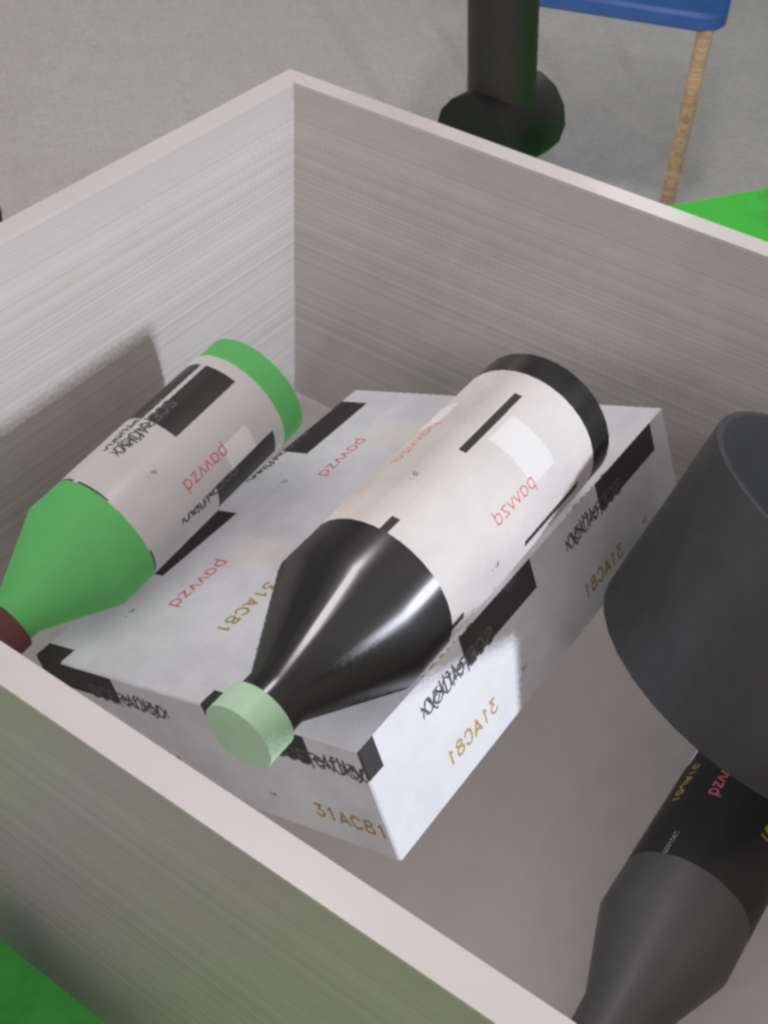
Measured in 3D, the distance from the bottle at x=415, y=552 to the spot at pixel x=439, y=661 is 0.06 m.
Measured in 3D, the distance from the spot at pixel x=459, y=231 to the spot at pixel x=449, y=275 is 0.03 m.
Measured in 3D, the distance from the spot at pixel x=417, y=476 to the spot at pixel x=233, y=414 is 0.16 m.
